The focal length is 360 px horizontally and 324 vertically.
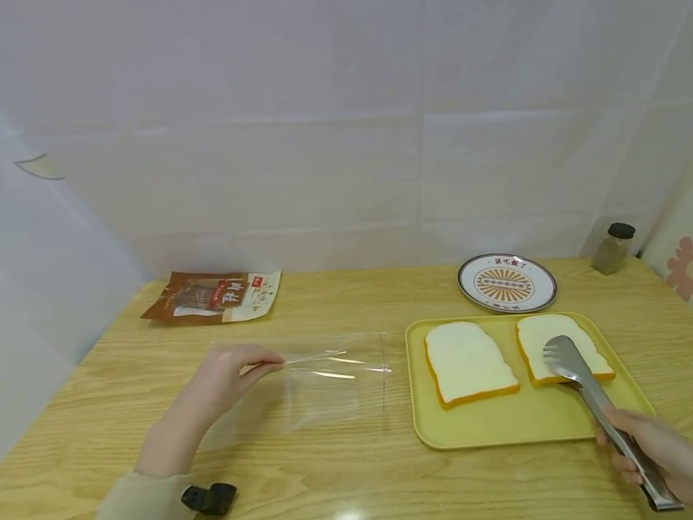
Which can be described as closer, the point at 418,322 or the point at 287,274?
the point at 418,322

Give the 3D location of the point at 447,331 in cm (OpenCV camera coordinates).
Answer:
(15.3, 12.1, 53.6)

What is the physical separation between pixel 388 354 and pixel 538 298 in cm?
28.3

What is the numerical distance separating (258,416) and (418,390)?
0.21 m

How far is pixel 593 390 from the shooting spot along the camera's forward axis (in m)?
0.39

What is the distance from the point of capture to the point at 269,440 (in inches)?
17.95

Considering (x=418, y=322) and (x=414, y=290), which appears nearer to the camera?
(x=418, y=322)

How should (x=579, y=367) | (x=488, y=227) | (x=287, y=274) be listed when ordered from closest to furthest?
(x=579, y=367) → (x=488, y=227) → (x=287, y=274)

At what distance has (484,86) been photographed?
1.553 ft

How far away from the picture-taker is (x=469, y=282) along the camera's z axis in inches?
25.29

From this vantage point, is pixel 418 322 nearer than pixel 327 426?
No

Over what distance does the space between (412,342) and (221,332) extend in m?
0.31

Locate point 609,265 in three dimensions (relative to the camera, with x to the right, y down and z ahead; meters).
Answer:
(0.507, 0.013, 0.629)

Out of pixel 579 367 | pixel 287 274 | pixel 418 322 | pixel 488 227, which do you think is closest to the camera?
pixel 579 367

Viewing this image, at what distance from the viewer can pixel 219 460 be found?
0.44 m

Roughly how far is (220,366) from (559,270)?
60.3 centimetres

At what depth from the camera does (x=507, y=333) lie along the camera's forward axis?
1.705 ft

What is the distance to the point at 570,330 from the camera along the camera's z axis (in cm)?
49.9

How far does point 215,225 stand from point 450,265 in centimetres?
42.9

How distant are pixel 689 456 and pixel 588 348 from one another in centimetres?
20.5

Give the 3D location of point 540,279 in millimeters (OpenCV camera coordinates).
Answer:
(356, 40, 622)

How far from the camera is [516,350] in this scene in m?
0.49

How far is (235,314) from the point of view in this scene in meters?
0.64
